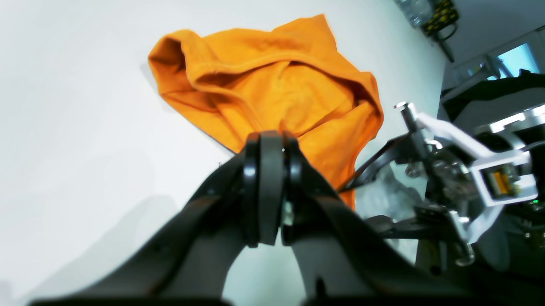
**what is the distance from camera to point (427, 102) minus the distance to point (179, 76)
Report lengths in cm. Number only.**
43.4

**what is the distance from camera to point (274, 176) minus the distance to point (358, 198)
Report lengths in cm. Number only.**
-25.6

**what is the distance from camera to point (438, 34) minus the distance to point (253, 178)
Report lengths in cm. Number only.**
88.9

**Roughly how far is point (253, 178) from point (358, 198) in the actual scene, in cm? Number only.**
28.5

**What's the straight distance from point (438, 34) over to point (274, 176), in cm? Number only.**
114.1

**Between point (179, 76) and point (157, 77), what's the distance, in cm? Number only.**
1.8

